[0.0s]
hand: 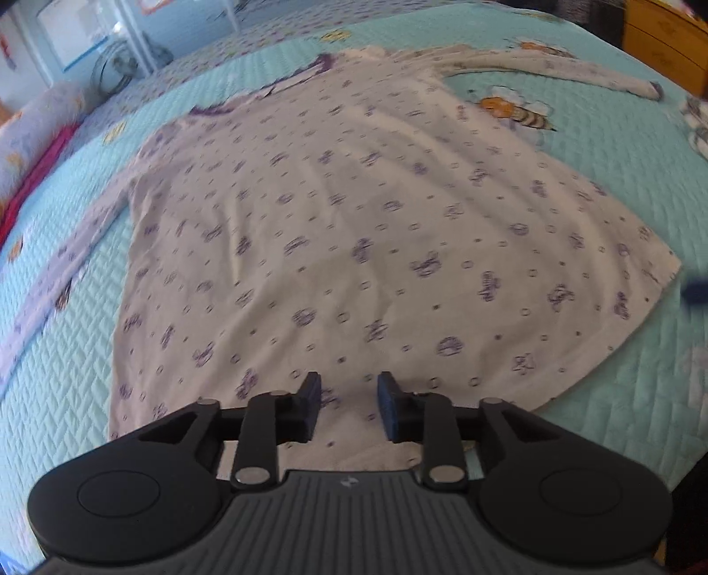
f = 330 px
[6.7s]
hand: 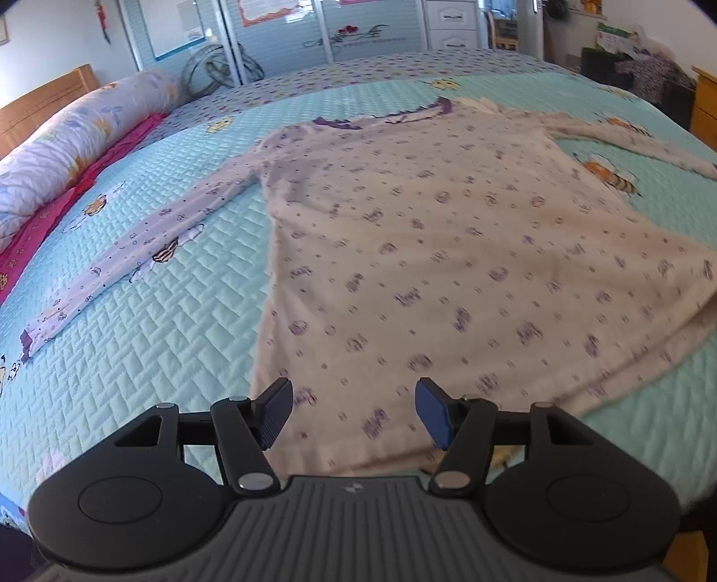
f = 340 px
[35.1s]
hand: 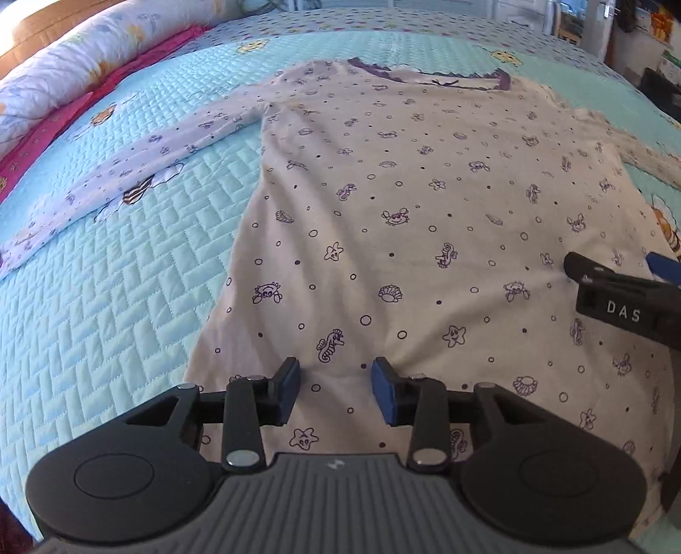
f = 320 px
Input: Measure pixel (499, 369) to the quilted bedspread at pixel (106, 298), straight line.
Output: Approximately 26.0 cm.
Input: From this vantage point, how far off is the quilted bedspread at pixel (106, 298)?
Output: Approximately 19.1 cm.
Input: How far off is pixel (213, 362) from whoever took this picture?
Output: Approximately 15.4 cm.
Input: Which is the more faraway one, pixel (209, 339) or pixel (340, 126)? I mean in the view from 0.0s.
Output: Pixel (340, 126).
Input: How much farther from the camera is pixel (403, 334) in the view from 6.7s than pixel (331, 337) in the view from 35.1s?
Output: 4.9 cm.
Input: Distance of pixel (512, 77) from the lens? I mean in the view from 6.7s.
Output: Approximately 64.9 cm.
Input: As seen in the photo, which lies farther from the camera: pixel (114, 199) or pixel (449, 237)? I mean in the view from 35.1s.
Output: Pixel (114, 199).
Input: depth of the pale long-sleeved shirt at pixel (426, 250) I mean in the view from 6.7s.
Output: Approximately 25.6 cm.
